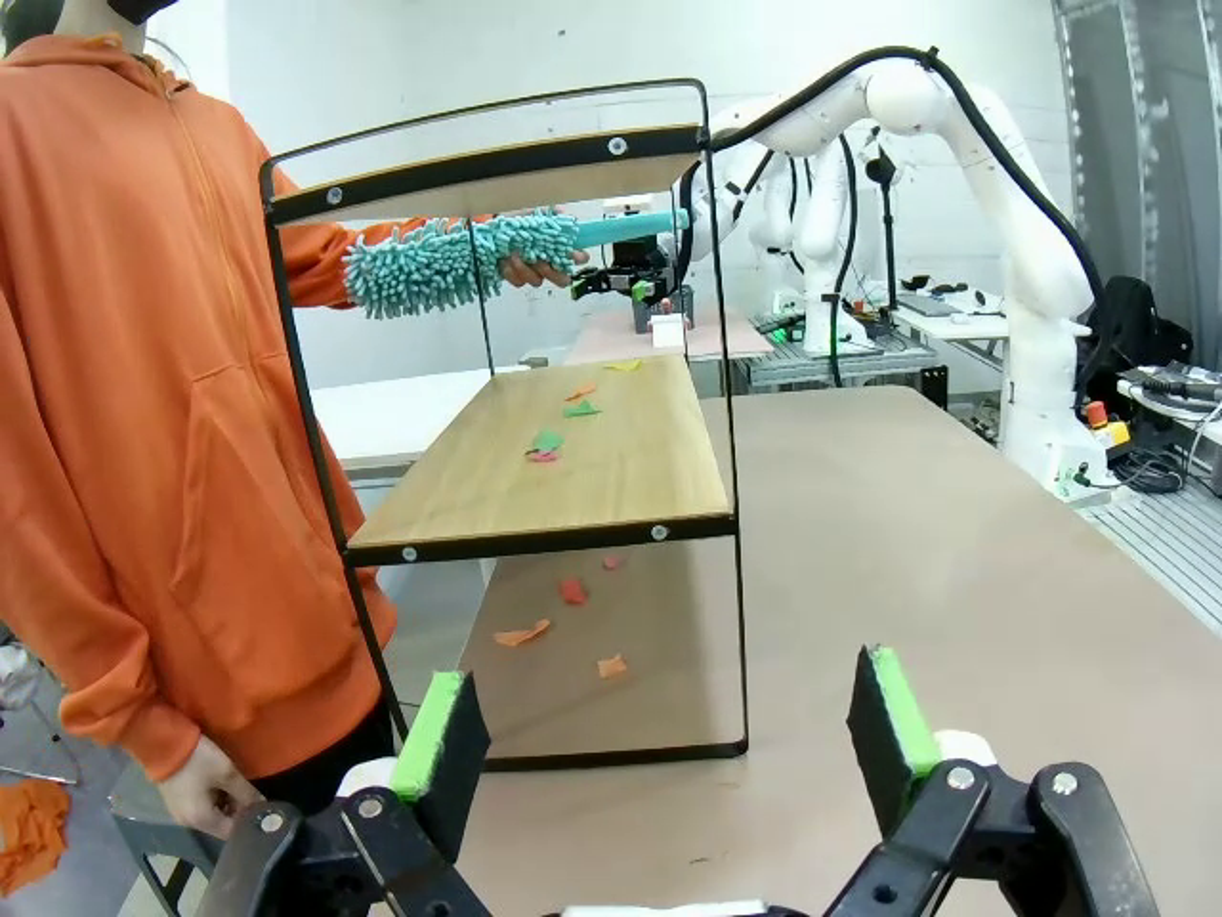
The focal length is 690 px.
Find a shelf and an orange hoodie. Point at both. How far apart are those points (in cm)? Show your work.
Shelf: pixel (554, 478), depth ≈ 39.6 cm
Orange hoodie: pixel (153, 384), depth ≈ 37.9 cm
Difference in the image plane ≈ 27.1 cm
Depth difference = 39.6 − 37.9 = 1.7 cm
Distance = √(difference in the image plane² + depth difference²) = √(27.1² + 1.7²) = 27.2 cm
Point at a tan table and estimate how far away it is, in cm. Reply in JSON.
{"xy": [957, 556], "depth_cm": 56.5}
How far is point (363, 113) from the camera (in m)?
2.620
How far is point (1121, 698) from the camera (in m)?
0.357
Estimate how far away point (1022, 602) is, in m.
0.481
